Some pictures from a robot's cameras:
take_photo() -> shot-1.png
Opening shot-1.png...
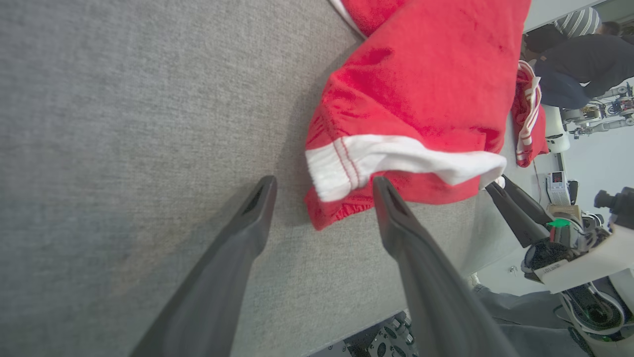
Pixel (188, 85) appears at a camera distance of 10cm.
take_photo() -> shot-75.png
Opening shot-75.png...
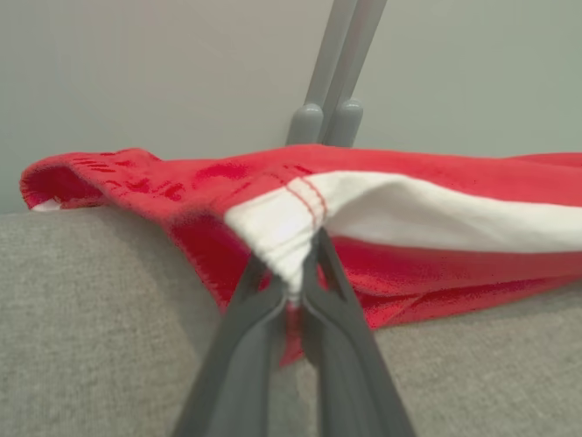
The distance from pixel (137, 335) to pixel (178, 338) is 1cm.
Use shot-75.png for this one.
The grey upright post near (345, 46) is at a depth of 45cm.
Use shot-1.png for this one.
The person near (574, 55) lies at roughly 181cm from the camera.
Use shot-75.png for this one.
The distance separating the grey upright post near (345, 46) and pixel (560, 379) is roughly 40cm.
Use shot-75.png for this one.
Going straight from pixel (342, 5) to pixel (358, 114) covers 14cm.
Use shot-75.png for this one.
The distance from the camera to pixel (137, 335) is 11cm.
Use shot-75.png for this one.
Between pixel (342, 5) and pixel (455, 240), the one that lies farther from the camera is pixel (342, 5).
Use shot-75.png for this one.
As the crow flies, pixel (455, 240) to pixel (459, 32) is 47cm.
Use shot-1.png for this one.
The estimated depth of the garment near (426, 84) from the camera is 13cm.
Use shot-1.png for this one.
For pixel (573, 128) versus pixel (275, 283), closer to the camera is pixel (275, 283).
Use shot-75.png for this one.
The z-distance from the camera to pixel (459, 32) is 50cm.
